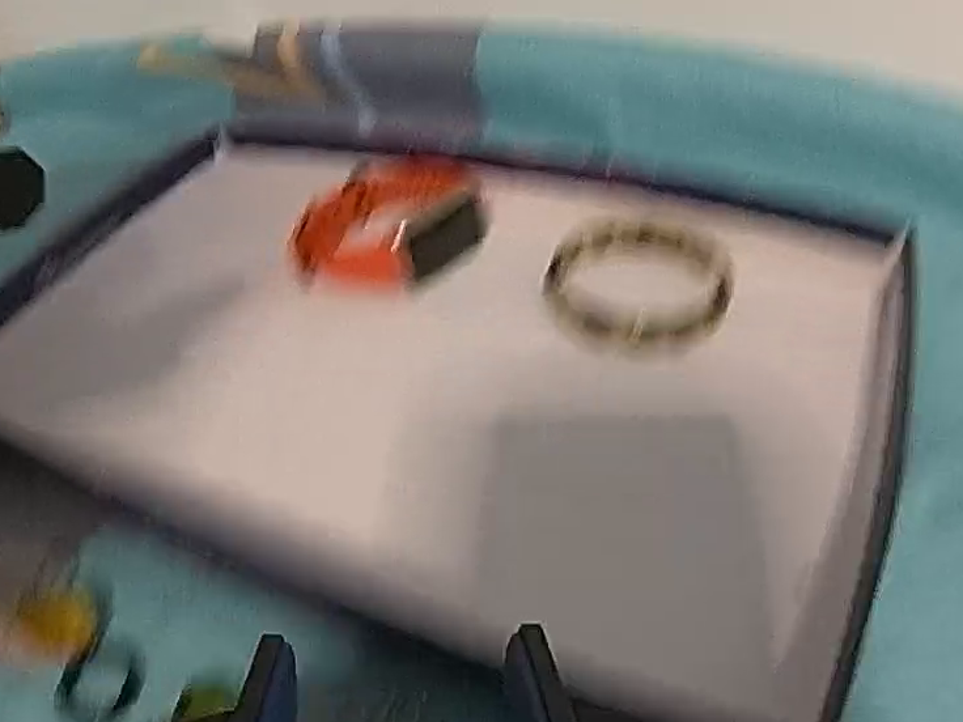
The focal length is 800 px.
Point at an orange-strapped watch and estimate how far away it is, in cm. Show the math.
Position in the image: (438, 206)
Endpoints: (291, 244), (483, 206)
Size in pixels = sqrt((483 - 291)^2 + (244 - 206)^2) = 196 px
Real size: about 7.0 cm
Depth = focal length * real size / size in pixels = 800 * 7.0 / 196 = 28.6 cm
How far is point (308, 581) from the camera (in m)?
0.168
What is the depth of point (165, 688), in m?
0.185
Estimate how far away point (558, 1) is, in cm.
32.2
